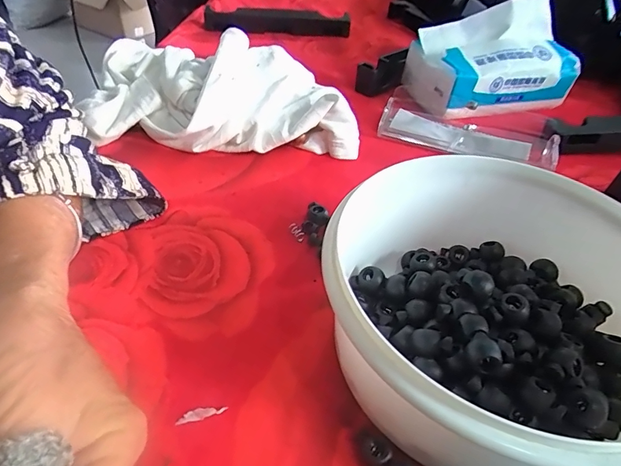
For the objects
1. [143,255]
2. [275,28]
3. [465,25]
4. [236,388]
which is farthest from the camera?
[275,28]

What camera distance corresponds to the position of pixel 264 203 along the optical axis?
1.037ft

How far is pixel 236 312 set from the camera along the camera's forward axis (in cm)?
24.7

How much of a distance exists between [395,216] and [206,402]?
5.76 inches

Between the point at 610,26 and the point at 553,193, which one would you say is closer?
the point at 553,193

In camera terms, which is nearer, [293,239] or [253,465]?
[253,465]

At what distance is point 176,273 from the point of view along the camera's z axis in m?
0.27

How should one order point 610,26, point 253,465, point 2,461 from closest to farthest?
point 2,461, point 253,465, point 610,26

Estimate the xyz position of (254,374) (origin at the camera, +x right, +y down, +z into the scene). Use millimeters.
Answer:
(-29, 75, 221)

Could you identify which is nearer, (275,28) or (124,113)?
(124,113)

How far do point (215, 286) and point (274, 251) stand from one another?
0.154ft

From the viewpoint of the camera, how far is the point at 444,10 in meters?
0.56

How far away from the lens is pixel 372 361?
149 millimetres

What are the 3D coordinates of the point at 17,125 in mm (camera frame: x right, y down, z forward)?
(-172, -63, 247)

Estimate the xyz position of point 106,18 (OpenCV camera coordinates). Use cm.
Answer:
(-77.3, -81.5, 159.7)

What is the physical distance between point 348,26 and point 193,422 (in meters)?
0.54

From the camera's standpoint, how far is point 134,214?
293 millimetres

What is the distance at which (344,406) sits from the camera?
20.6 cm

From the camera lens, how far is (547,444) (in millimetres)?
128

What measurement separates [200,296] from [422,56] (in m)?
0.33

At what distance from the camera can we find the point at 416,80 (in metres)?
0.43

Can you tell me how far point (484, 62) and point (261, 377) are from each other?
0.35 metres

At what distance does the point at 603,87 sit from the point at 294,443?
0.52 m
